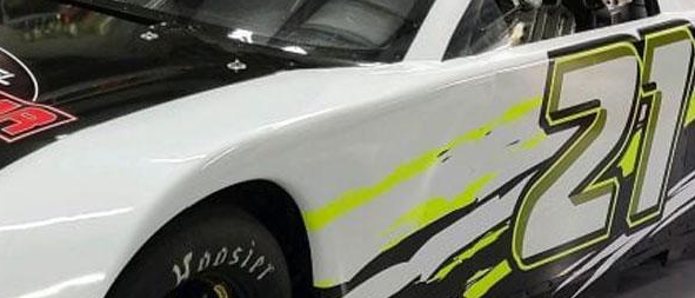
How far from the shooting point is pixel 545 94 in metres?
3.33

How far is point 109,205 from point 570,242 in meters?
1.47

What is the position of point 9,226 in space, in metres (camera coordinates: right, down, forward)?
(-0.55, 0.13, 2.35)

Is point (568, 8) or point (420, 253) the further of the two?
point (568, 8)

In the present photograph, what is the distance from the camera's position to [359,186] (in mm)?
2893

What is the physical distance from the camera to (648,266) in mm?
4454

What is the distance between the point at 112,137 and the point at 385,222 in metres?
0.64

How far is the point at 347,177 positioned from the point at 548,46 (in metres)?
0.74

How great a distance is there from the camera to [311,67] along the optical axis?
10.0 ft

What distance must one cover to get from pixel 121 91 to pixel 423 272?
0.77m

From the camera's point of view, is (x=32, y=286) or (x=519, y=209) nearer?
(x=32, y=286)

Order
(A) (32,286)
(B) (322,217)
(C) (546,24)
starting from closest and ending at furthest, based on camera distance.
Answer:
1. (A) (32,286)
2. (B) (322,217)
3. (C) (546,24)

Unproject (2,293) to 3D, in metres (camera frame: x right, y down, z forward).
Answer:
(-0.55, 0.23, 2.29)

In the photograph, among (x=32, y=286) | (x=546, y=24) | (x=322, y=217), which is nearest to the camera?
(x=32, y=286)

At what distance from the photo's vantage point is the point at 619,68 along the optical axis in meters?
3.55

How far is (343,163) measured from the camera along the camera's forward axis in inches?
112

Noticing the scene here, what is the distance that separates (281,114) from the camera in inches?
109

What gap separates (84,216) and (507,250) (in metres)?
1.24

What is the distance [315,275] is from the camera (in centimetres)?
289

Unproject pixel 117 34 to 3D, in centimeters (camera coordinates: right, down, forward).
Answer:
(-50, -25, 315)

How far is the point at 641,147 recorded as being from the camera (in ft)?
12.2

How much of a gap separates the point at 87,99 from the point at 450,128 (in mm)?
785

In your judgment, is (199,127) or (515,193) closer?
(199,127)
